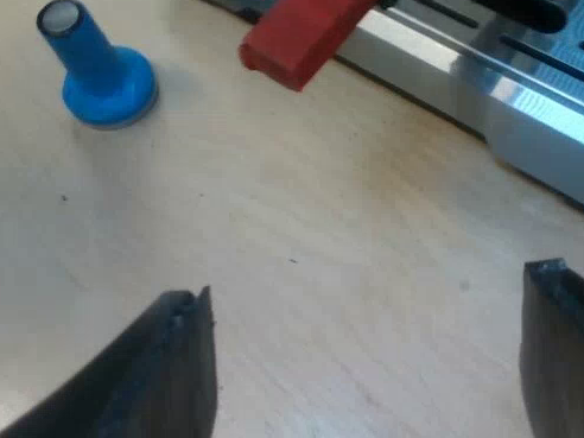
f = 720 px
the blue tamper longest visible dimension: 2.9 inches
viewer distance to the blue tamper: 14.8 inches
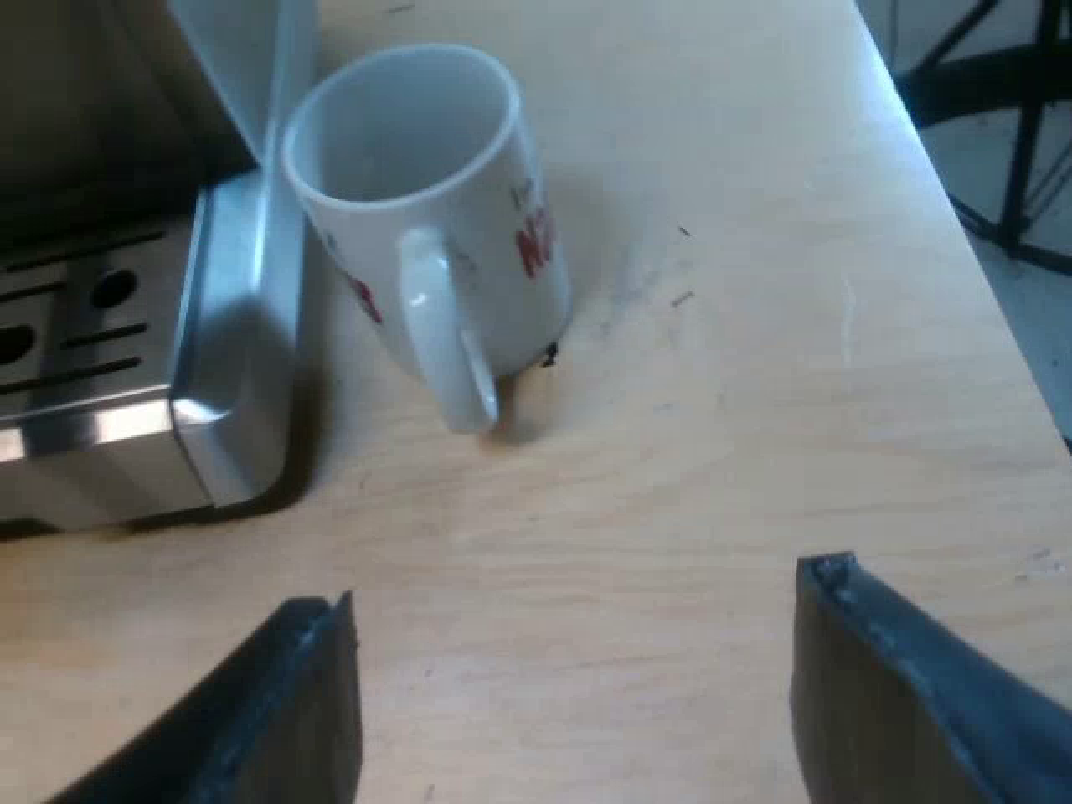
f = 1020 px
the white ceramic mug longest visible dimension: 4.9 inches
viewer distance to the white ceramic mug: 12.5 inches
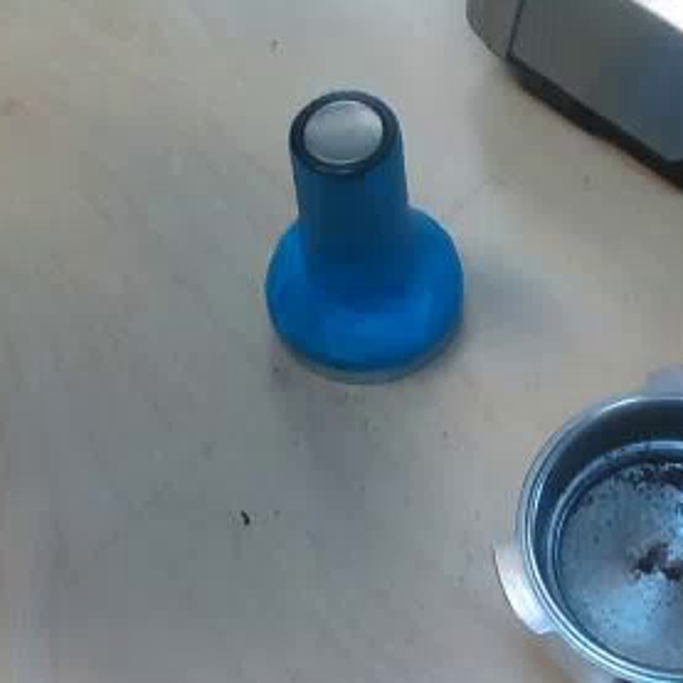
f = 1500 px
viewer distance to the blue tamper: 14.1 inches
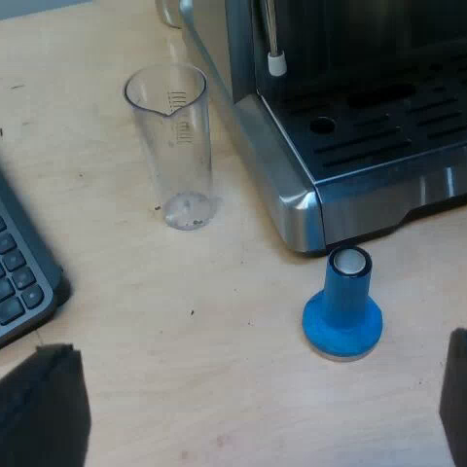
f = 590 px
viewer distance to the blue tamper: 13.6 inches
